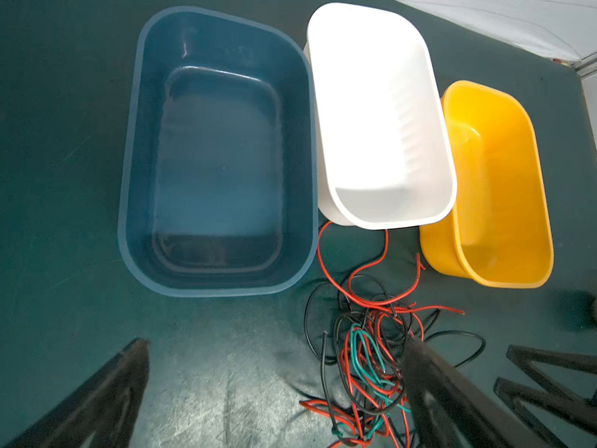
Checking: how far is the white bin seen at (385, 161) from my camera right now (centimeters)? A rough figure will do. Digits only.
35

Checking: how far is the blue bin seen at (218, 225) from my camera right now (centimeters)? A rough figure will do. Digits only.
28

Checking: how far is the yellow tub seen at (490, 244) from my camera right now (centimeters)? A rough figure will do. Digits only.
38

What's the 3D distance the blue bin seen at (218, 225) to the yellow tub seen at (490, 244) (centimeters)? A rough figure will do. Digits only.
40

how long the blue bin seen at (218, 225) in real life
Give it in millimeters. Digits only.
244

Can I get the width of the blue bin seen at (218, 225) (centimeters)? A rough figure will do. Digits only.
16

